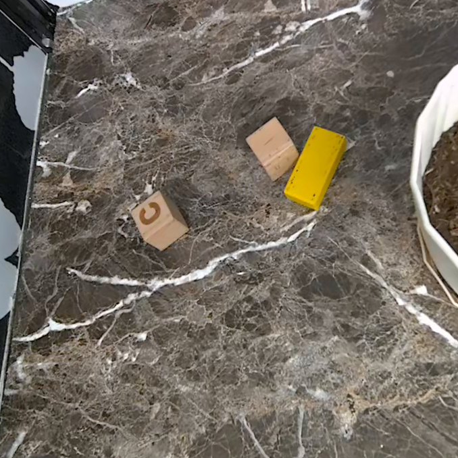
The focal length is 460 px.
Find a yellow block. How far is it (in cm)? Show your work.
Location: (326, 146)
Edges: (299, 204), (331, 132)
Size in the image = √((331 - 299)² + (204 - 132)²) = 79 px
Actual size ≈ 6.1 cm
Distance = focal length × actual size / size in the image = 460 × 6.1 / 79 = 35.5 cm
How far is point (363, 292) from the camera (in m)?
0.332
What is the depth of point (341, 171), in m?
0.366
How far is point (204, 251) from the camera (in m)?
0.375
